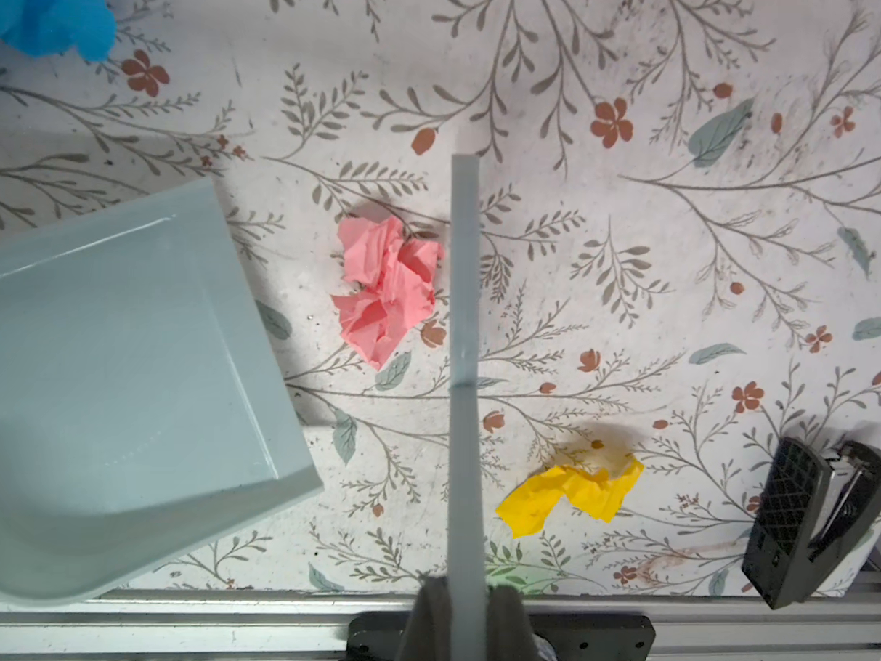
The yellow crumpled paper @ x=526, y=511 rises 3.1 cm from the table.
